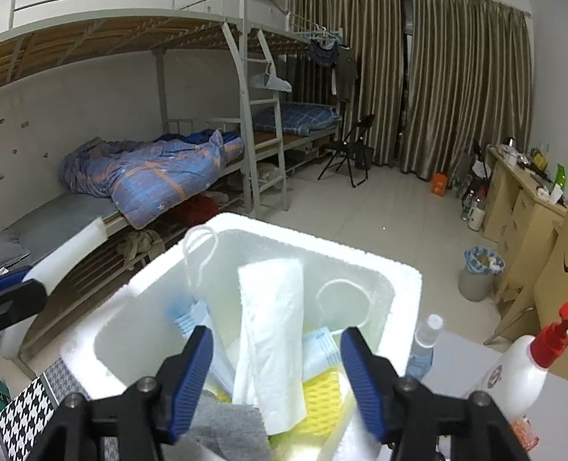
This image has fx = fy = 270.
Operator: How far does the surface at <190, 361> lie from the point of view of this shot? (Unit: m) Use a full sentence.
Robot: The depth of the surface at <190, 361> is 0.08 meters.
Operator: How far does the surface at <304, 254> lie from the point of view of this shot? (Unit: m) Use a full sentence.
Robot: The depth of the surface at <304, 254> is 0.20 meters.
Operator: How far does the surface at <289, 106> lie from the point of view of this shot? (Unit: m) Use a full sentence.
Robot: The depth of the surface at <289, 106> is 3.31 meters.
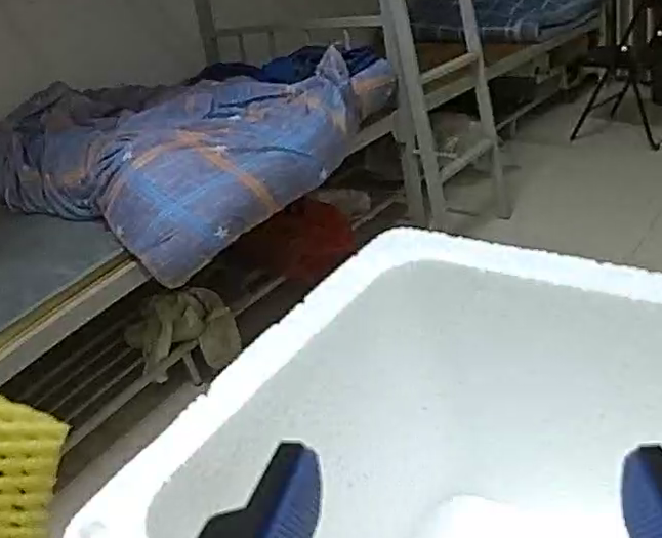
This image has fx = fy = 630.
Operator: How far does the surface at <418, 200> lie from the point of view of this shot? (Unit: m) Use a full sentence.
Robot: The depth of the surface at <418, 200> is 2.15 meters.
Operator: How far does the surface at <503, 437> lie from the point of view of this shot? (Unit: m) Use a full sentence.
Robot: The depth of the surface at <503, 437> is 0.25 meters.
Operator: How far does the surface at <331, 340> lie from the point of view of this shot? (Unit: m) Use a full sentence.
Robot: The depth of the surface at <331, 340> is 0.21 meters.
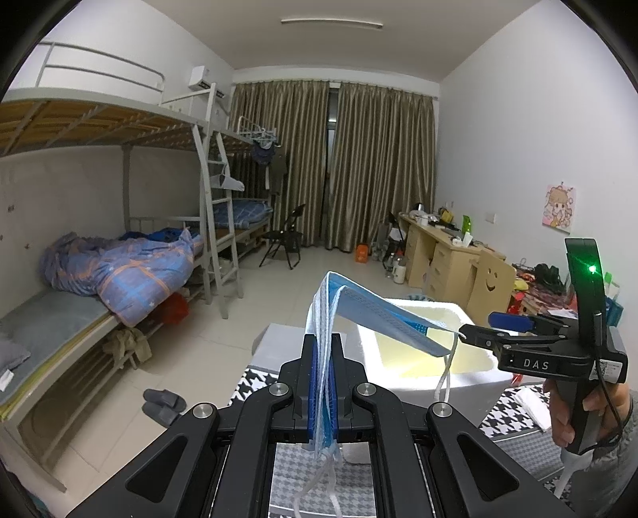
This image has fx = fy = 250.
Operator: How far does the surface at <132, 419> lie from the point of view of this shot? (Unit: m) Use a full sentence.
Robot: The depth of the surface at <132, 419> is 0.80 meters.
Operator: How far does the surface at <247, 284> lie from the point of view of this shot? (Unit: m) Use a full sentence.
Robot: The depth of the surface at <247, 284> is 2.46 meters.
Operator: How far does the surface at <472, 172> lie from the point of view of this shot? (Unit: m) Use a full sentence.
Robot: The depth of the surface at <472, 172> is 2.20 meters.
